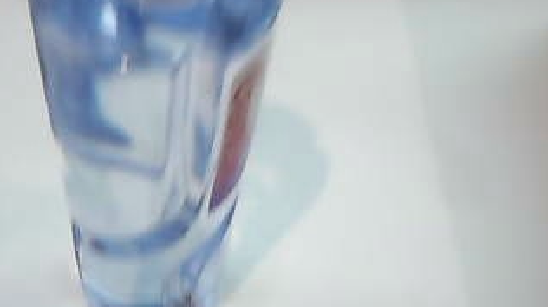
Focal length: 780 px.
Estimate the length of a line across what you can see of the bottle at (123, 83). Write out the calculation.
Actual span ≈ 5.5 cm
Edges: (47, 97), (266, 58)
Span in the image = sqrt((266 - 47)^2 + (97 - 58)^2) = 222 px
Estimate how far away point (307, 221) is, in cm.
39.1
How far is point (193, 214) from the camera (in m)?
0.250
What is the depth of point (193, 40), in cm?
17.3
